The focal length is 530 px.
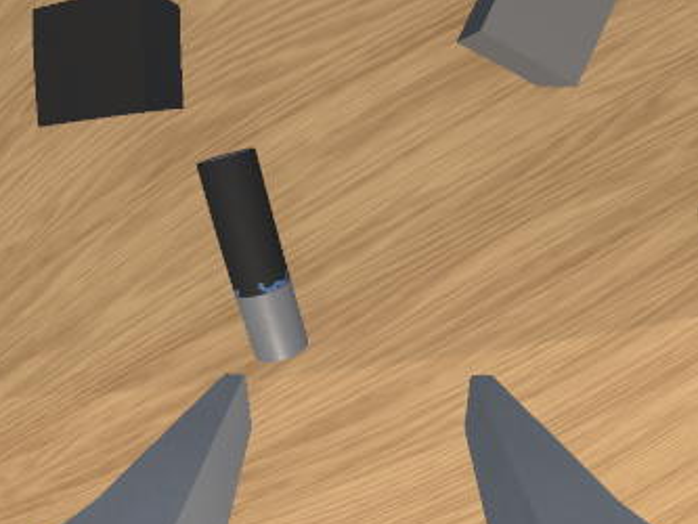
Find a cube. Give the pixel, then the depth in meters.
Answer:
[537,17], 0.120 meters

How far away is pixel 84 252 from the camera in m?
0.169

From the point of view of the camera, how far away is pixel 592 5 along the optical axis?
11.9 cm

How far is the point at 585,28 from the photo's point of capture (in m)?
0.121

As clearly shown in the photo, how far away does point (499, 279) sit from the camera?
0.174 m

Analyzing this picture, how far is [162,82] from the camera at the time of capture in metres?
0.135

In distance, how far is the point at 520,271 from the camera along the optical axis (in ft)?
0.567

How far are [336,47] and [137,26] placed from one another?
6.0cm

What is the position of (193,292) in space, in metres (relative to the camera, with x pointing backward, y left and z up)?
(-0.174, 0.053, -0.010)

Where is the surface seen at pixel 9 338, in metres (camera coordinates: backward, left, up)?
(-0.179, 0.136, -0.029)

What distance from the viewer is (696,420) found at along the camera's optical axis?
195mm

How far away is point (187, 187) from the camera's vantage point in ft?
0.536

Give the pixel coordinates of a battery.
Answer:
(252, 254)
